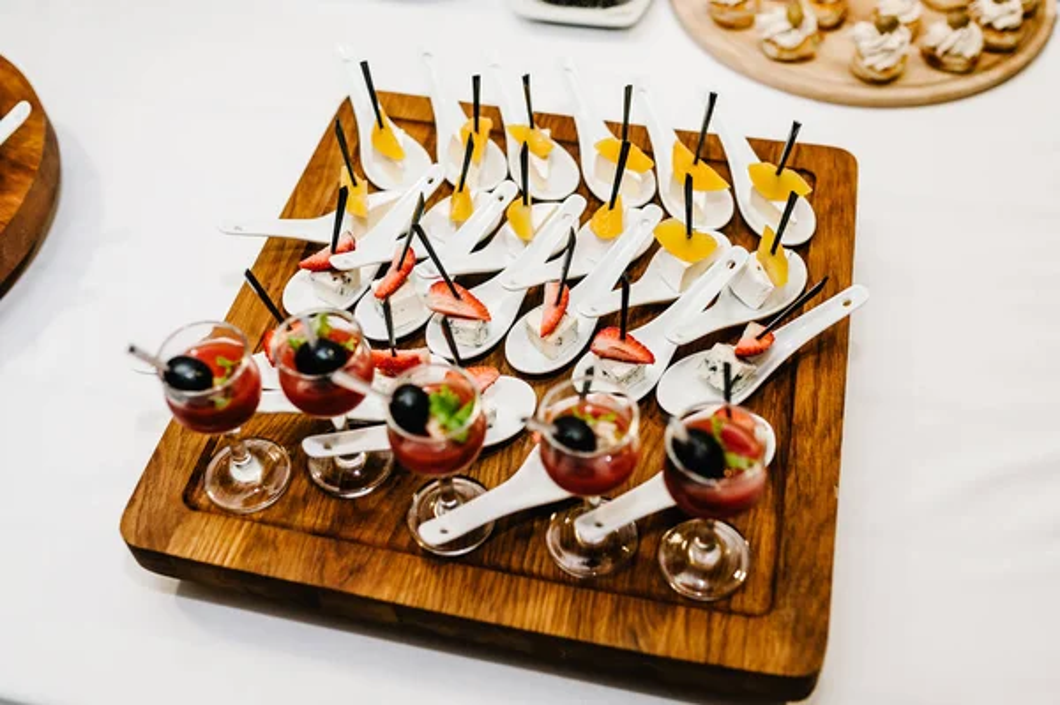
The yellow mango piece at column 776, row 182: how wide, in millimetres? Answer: My estimate is 21 millimetres.
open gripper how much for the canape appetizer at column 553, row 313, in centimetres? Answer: Maybe 2.6 centimetres.
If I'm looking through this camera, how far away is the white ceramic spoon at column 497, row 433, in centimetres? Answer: Somewhere near 75.3 centimetres.
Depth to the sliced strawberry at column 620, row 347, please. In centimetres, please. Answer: Close to 76.0 centimetres.
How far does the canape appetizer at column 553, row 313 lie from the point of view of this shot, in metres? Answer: The camera is 0.778 metres from the canape appetizer at column 553, row 313.
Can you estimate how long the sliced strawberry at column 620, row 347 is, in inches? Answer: Roughly 1.4 inches.
